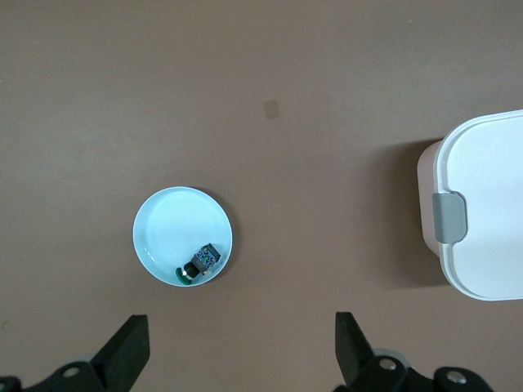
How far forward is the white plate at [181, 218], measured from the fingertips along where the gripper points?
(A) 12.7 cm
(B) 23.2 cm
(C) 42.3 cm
(C)
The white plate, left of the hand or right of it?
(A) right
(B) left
(B)
